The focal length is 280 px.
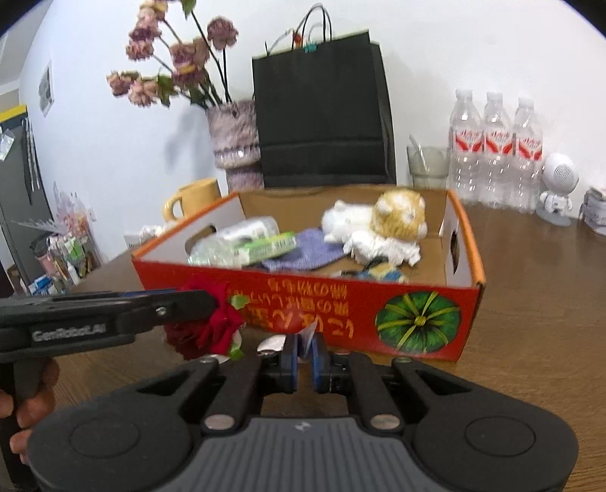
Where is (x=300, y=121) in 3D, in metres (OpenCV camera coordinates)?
(-0.008, -0.279, 0.469)

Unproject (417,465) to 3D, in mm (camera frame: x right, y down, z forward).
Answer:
(21, 37, 41)

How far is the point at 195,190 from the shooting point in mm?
539

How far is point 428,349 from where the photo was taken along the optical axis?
18.7 cm

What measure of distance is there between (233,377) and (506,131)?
1.802 ft

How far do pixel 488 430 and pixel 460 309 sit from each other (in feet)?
0.424

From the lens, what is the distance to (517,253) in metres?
0.302

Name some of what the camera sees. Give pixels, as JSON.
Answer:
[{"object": "clear packet", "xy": [306, 335]}]

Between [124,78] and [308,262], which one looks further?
[124,78]

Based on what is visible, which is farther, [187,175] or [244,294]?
[187,175]

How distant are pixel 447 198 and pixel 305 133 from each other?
28.9 centimetres

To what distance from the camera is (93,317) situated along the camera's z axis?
0.089m

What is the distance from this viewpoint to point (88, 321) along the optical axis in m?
0.087

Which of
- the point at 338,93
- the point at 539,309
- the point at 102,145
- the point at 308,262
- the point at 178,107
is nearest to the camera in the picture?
the point at 539,309

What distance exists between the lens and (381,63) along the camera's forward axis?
39.8cm

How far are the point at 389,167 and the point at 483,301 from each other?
310 mm

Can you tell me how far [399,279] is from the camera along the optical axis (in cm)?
23.8

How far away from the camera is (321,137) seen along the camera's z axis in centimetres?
46.7
